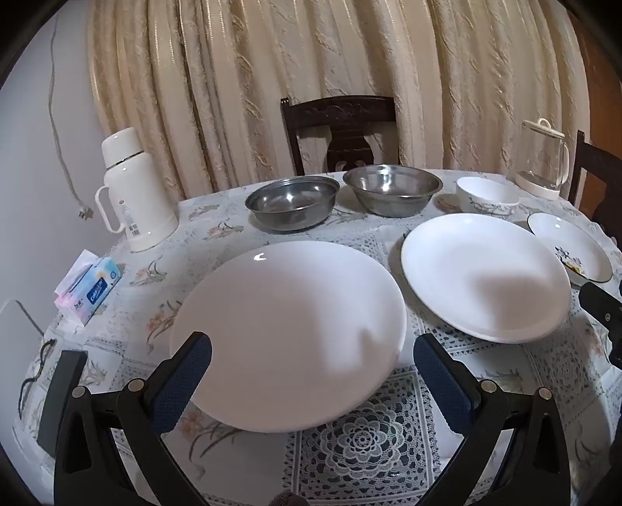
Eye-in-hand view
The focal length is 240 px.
- distance to the surface at (160, 123) minus distance to the surface at (228, 210) (centimetres): 16.6
- the surface at (415, 104) distance from the surface at (181, 331) (centimetres): 76.7
- sensor-to-surface at (415, 104) distance (centimetres): 54.3
- line length the surface at (411, 240) to the surface at (228, 210) (centimetres): 36.9
